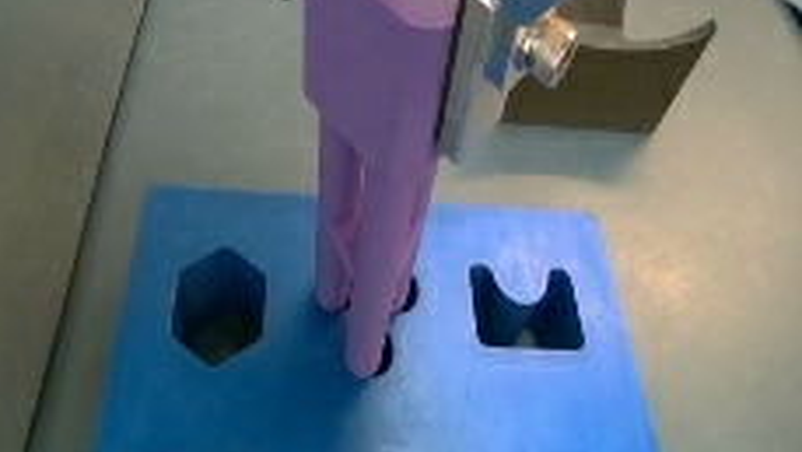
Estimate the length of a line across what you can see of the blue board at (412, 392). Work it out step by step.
True size: about 22.6 cm
Edge pixels: (106, 392), (642, 392)
Apparent size = 642 - 106 = 536 px
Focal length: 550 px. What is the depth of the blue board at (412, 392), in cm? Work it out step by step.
Distance = focal length * true size / apparent size = 550 * 22.6 / 536 = 23.2 cm
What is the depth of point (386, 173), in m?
0.16
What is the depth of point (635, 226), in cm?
34.4
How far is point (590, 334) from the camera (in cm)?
24.9
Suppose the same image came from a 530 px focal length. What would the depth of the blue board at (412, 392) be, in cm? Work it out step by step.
Distance = focal length * true size / apparent size = 530 * 22.6 / 536 = 22.3 cm
